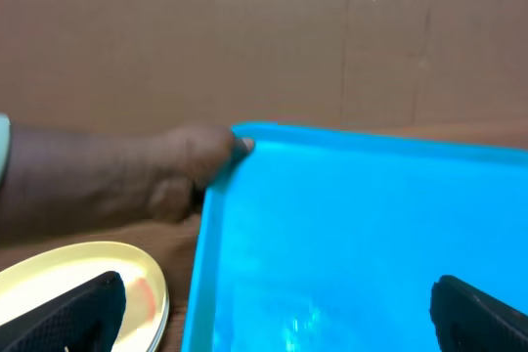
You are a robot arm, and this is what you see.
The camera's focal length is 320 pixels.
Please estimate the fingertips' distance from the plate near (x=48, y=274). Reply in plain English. It's 0.308 m.
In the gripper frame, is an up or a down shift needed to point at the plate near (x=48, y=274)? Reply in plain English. Go down.
